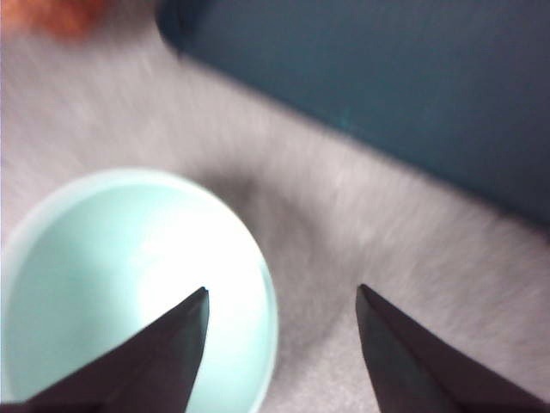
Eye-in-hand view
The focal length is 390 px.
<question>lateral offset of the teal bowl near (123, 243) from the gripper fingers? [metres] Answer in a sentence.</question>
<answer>Lining my fingers up with the teal bowl takes a sideways move of 0.079 m left.</answer>
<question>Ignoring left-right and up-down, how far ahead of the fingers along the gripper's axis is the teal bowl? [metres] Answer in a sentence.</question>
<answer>The approach-axis offset between the TCP and the teal bowl is 0.068 m.</answer>
